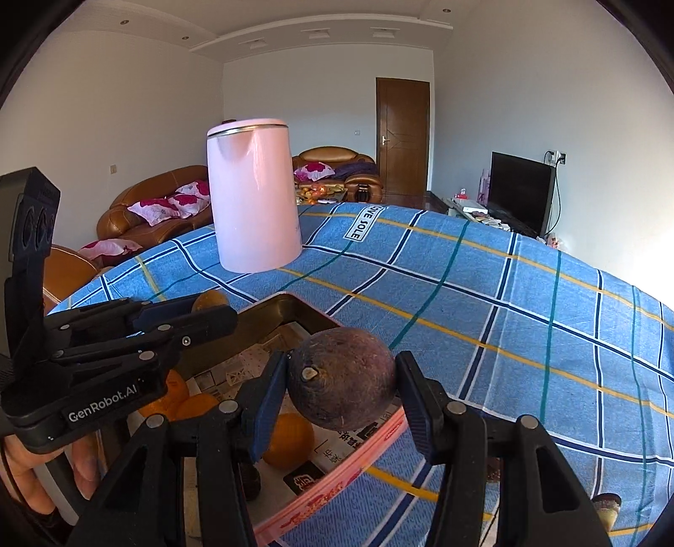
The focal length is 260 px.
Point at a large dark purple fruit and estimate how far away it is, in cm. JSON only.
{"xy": [342, 371], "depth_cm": 9.6}
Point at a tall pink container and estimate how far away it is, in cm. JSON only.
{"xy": [256, 221], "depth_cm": 33.0}
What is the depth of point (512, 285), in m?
0.277
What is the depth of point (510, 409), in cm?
15.9
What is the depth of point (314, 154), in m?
3.414
